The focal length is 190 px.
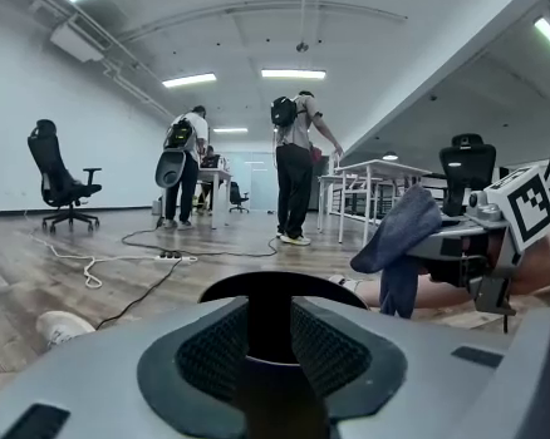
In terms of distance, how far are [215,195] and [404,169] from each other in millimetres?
2046

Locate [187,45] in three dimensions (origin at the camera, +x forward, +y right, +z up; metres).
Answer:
(2.478, -1.592, 3.174)

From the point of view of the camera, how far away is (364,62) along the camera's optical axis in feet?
8.585

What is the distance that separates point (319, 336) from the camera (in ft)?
0.287

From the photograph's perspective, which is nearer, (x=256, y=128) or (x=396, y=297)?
(x=396, y=297)

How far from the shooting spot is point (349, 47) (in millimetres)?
2363

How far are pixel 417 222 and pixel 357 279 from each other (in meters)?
0.908

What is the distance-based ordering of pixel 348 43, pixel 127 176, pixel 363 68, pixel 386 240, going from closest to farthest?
pixel 386 240, pixel 348 43, pixel 363 68, pixel 127 176

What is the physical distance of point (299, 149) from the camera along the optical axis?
1.641m

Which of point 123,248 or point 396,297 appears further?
point 123,248

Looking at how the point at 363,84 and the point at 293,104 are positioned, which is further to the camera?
the point at 363,84

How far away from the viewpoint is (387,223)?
0.209 m

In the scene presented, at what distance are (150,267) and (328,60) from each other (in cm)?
408.0

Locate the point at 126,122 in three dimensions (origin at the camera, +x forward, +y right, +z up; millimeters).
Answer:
(3096, -3175, 2039)

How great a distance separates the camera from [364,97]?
11.672ft

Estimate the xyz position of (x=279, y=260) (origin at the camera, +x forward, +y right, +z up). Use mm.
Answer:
(1272, 30, -277)

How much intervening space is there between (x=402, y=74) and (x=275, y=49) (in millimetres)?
2247

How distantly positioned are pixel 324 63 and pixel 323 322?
4176 mm

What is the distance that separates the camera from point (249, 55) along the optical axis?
2.850 m

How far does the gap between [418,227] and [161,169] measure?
217.0 cm

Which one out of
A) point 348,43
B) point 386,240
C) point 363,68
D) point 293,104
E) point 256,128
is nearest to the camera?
point 386,240

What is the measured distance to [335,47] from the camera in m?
2.432

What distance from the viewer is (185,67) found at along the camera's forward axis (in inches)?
119.44
